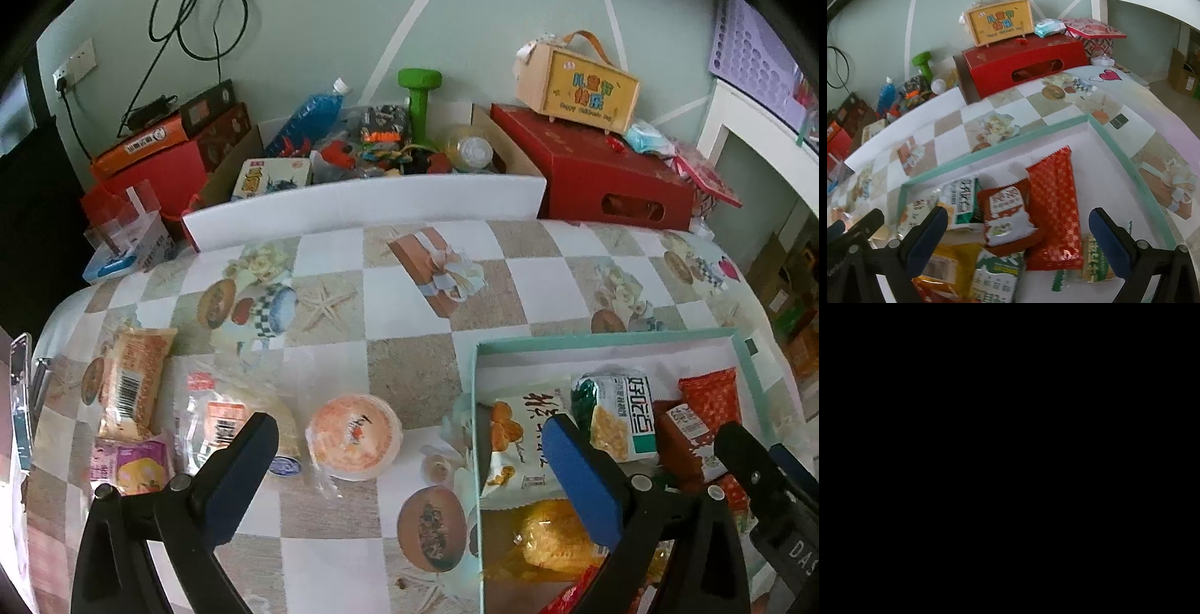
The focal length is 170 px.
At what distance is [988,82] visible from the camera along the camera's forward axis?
0.385 meters

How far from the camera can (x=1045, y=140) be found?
220 mm

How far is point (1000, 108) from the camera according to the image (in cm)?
29.8

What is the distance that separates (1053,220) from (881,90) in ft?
2.076

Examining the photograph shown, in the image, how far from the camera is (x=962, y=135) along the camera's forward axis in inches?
10.88

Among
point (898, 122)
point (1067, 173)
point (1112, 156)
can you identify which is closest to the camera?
point (1067, 173)

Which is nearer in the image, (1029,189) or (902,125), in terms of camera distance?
(1029,189)

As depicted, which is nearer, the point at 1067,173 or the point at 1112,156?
the point at 1067,173

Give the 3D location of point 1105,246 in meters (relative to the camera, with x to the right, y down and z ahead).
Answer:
(0.051, 0.052, 0.073)

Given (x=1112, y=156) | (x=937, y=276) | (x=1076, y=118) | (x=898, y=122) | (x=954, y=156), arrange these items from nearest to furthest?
(x=937, y=276)
(x=1112, y=156)
(x=1076, y=118)
(x=954, y=156)
(x=898, y=122)

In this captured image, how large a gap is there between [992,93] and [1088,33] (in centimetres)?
33.5

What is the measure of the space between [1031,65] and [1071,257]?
1.362 ft

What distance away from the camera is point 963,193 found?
0.179 m

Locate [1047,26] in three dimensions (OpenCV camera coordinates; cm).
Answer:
(10.2, -38.9, 41.8)

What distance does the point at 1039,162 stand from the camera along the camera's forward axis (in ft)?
0.624

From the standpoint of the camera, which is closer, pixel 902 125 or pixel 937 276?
pixel 937 276

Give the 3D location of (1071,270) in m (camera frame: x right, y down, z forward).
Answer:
(0.053, 0.109, 0.122)

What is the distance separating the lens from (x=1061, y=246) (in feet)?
0.399

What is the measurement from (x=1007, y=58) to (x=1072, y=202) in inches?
14.32

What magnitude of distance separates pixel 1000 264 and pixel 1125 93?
1.099 feet

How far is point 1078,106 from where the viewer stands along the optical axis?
25.9cm

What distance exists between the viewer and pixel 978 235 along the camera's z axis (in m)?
0.162

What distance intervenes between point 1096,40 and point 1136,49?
1.988ft
